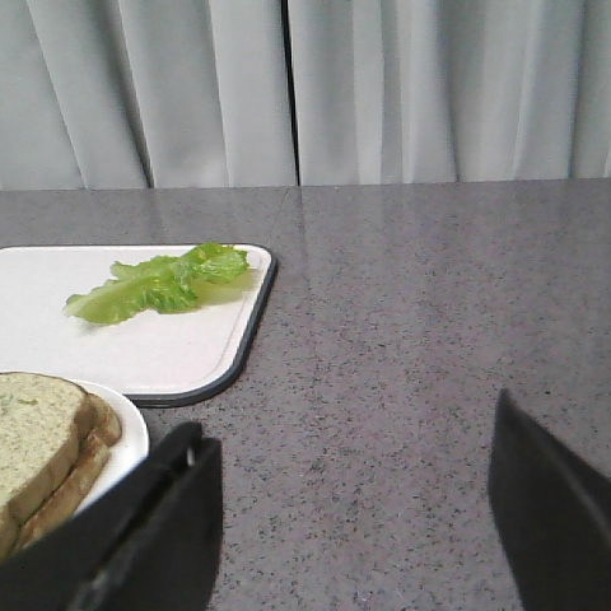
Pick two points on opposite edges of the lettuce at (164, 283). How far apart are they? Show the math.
Actual size ≈ 15.1 cm
Edge pixels: (66, 305), (247, 266)
Size in the image = √((247 − 66)² + (305 − 266)²) = 185 px
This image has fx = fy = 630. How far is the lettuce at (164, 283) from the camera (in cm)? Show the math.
Distance from the camera = focal length × actual size ÷ size in the image = 630 × 15.1 ÷ 185 = 51.4 cm
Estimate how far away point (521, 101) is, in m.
0.745
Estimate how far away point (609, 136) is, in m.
0.766
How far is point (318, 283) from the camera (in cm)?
58.6
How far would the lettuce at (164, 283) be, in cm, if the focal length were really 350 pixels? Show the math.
Distance from the camera = focal length × actual size ÷ size in the image = 350 × 15.1 ÷ 185 = 28.6 cm
